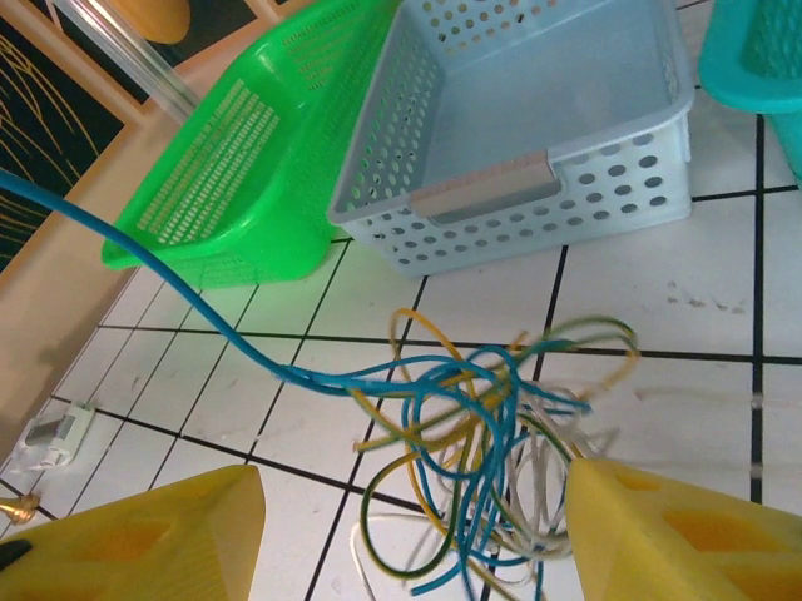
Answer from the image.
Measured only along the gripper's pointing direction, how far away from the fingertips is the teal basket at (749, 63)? about 5.5 inches
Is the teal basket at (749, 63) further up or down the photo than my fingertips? up
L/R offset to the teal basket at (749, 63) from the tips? right 5.1 inches
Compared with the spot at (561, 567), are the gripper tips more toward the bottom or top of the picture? top
